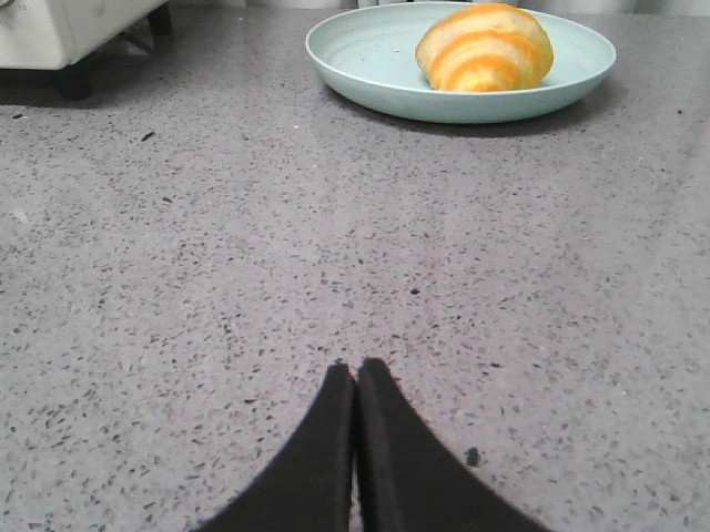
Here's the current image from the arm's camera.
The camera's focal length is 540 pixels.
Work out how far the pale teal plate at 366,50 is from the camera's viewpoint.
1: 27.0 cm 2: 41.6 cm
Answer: 2
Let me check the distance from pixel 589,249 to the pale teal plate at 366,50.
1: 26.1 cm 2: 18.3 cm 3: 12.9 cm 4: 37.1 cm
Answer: 1
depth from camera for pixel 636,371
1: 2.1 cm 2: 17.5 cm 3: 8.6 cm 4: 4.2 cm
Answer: 2
